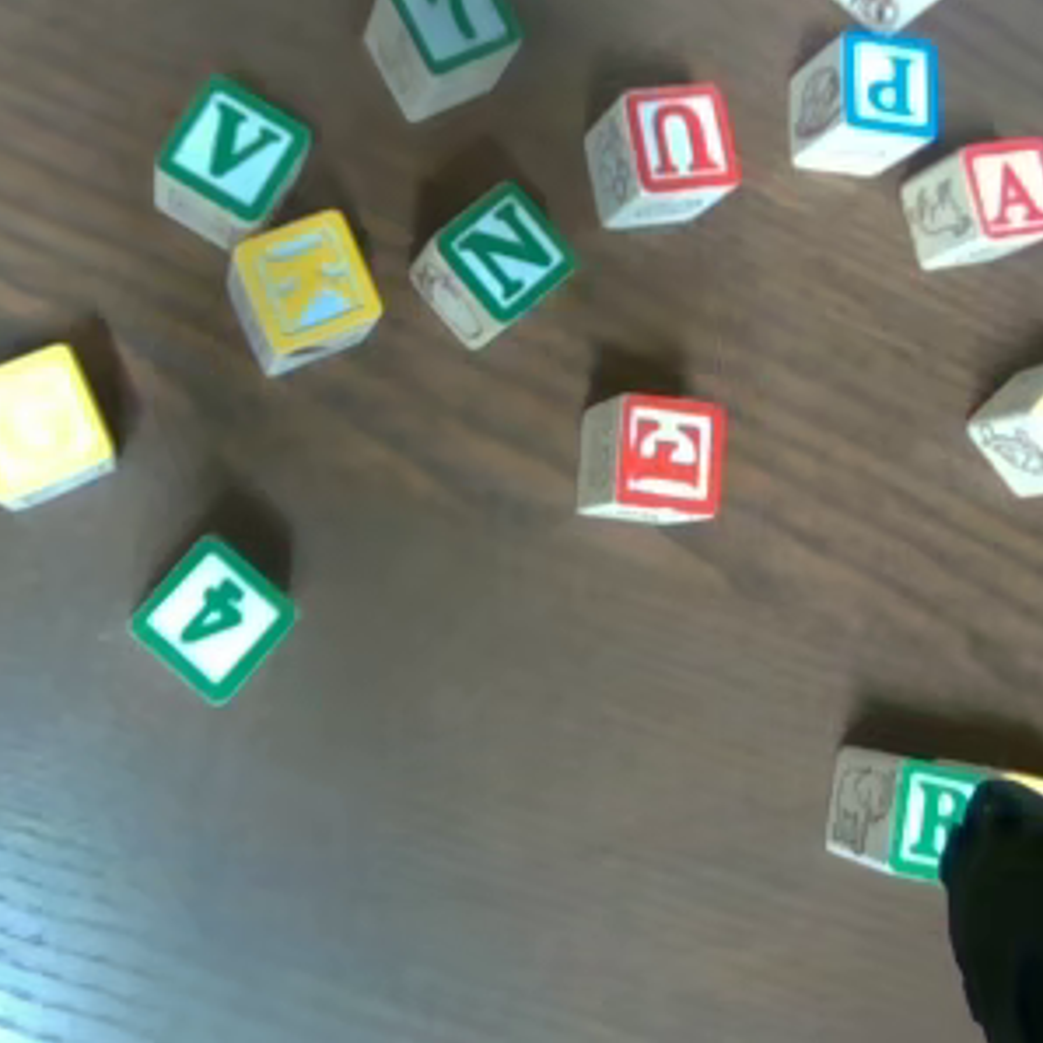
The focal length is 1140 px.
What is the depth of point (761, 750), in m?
0.32
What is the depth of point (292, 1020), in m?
0.29
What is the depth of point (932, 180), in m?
0.34
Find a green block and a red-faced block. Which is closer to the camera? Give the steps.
Green block: pixel (211, 621), depth ≈ 27.1 cm
Red-faced block: pixel (652, 439), depth ≈ 29.8 cm
Compare the depths: 27.1 < 29.8
Answer: green block
